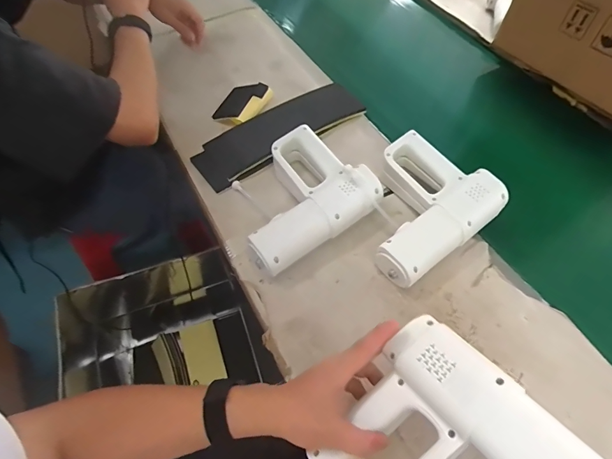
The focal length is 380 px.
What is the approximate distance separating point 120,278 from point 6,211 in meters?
0.27

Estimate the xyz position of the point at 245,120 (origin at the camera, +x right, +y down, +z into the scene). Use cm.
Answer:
(-11.4, -20.4, 70.8)

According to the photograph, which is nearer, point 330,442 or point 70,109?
point 330,442

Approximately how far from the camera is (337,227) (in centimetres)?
54.3

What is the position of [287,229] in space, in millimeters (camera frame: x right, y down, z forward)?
(-26, 0, 522)

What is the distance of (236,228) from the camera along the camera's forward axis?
0.60 meters

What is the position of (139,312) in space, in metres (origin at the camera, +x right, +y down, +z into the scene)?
(-0.463, 0.232, 1.055)

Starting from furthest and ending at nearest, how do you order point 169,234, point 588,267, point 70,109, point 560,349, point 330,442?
point 169,234, point 588,267, point 70,109, point 560,349, point 330,442

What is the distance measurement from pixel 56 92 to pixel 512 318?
2.133 feet

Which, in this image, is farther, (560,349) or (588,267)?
(588,267)

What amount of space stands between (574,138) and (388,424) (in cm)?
79.2

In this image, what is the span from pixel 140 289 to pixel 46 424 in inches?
27.00

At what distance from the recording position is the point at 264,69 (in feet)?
2.77

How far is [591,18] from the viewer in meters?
0.65

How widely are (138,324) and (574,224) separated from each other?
116.4cm

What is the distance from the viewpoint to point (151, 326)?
1142 mm

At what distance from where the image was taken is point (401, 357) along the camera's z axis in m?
0.36

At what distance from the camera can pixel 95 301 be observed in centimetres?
93.2

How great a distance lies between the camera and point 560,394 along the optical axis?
0.45 metres

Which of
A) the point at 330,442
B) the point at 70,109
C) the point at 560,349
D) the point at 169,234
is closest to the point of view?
the point at 330,442

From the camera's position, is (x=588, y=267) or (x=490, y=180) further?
(x=588, y=267)

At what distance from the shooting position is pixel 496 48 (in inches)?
32.12

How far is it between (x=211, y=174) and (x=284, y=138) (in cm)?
16.2
